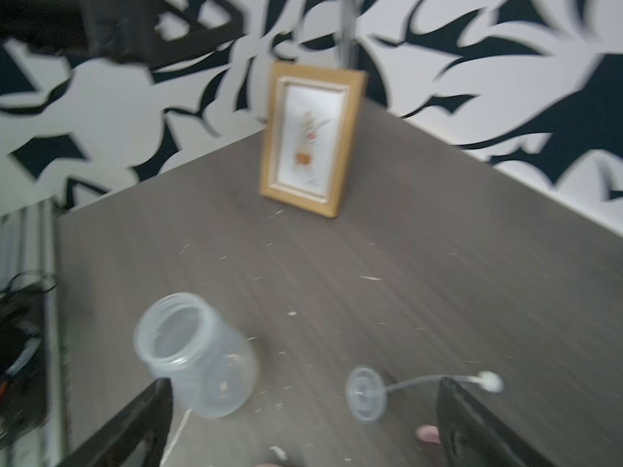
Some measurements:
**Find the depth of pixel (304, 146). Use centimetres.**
Looks like 41.6 cm.

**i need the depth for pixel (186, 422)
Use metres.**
About 0.278 m.

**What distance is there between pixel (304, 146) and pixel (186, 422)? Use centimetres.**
About 36.0 cm, straight-line.

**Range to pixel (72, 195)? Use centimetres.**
Around 54.6 cm.

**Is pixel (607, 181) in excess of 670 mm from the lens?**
Nope

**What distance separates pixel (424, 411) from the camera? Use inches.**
It's 10.6 in away.

